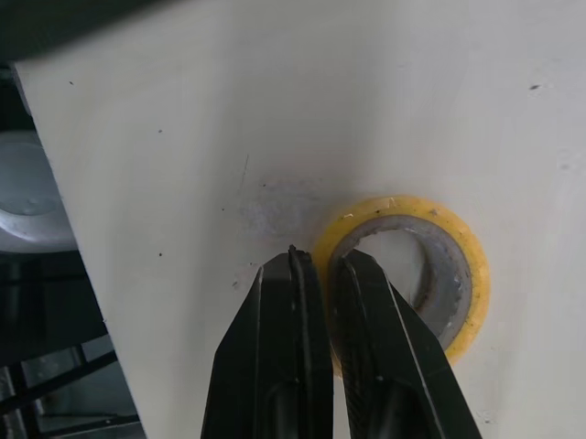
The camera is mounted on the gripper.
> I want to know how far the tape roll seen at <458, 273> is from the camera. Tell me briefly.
0.093 m or so.
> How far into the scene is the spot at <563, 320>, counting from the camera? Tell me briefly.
Somewhere near 0.095 m.
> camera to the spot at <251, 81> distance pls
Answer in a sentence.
The spot at <251, 81> sits about 0.102 m away.
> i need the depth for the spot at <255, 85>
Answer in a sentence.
I'd say 0.102 m.
